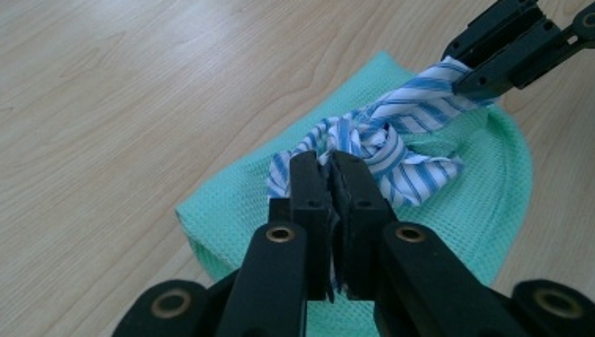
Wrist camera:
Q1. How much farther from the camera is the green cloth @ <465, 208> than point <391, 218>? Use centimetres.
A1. 10.3

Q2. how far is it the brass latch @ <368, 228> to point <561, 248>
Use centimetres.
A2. No brass latch in this image

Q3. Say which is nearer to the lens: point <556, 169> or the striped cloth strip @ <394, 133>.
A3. striped cloth strip @ <394, 133>

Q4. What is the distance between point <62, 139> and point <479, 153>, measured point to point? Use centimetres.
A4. 25.9

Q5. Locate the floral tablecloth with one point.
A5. Not in frame

